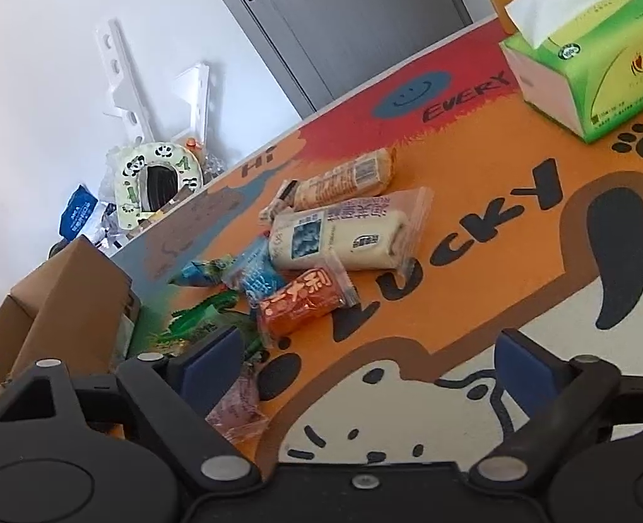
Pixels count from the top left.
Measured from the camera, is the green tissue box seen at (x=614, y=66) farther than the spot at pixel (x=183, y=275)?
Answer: No
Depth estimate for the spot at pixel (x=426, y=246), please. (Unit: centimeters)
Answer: About 28.9 cm from the camera.
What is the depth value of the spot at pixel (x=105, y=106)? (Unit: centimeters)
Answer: Maybe 182.9 cm.
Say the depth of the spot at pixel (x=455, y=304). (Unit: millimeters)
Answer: About 242 mm from the camera.
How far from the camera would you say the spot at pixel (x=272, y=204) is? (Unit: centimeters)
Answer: Around 41.4 cm.
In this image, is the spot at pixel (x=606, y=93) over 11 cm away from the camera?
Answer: Yes
